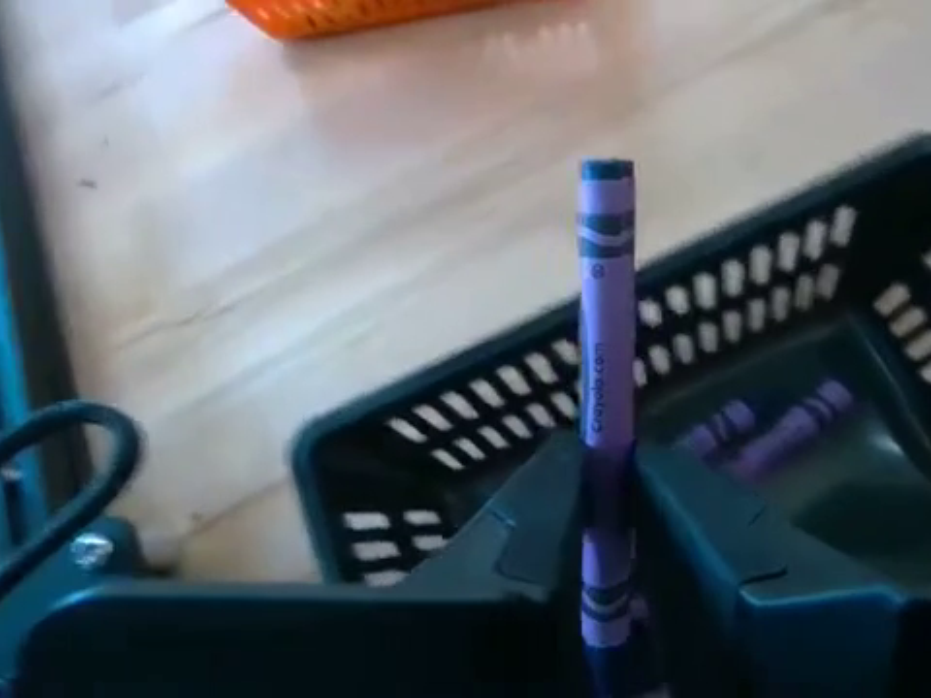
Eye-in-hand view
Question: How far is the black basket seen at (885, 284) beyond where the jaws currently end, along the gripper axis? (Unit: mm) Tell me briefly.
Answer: About 57 millimetres, forward only.

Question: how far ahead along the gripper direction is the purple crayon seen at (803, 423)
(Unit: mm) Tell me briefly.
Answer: 51 millimetres along the approach axis.

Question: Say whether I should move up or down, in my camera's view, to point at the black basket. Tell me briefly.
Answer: That's a move up.

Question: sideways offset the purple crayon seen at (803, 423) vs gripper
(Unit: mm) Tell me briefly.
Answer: Best guess: 55 millimetres right.

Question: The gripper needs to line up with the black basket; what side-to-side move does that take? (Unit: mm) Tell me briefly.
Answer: Approximately 73 millimetres right.

